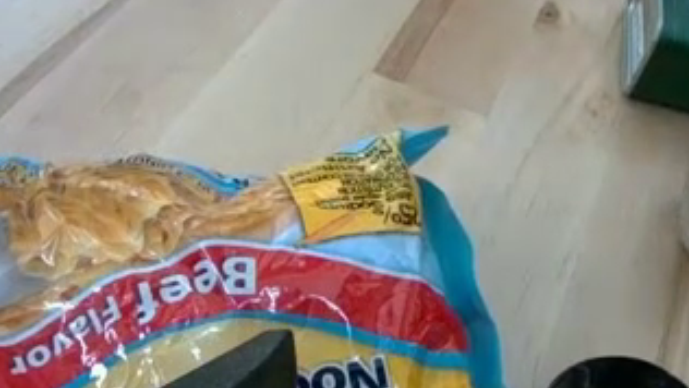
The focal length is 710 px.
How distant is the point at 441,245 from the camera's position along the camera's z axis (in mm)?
170

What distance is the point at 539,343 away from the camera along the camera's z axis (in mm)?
191

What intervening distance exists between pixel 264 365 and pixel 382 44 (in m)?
0.18

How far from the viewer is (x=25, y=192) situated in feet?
0.56

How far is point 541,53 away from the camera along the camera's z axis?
265mm

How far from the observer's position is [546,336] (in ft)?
0.63

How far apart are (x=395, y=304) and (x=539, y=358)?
0.06m

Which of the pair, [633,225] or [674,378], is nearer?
[674,378]

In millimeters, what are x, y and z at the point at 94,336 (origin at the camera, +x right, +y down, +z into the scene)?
(-48, 28, 146)

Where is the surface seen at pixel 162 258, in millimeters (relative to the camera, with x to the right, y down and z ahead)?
(-37, 14, 154)

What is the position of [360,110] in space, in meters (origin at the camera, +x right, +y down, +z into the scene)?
(0.006, -0.028, 0.240)

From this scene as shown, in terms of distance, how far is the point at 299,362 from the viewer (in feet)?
0.47

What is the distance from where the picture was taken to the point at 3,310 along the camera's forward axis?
0.15 meters

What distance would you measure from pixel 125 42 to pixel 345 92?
75 millimetres

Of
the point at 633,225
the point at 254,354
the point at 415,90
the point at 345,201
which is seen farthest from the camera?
the point at 415,90

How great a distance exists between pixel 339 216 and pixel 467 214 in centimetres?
6.8

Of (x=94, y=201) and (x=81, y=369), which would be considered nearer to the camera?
(x=81, y=369)

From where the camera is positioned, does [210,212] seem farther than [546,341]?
No

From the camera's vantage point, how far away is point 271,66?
0.25m

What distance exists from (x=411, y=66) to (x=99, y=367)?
155mm

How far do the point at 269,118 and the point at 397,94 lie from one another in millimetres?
45

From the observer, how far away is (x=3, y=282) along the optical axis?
0.15 meters

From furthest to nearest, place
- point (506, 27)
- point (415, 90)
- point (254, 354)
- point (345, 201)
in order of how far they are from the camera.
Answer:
point (506, 27)
point (415, 90)
point (345, 201)
point (254, 354)
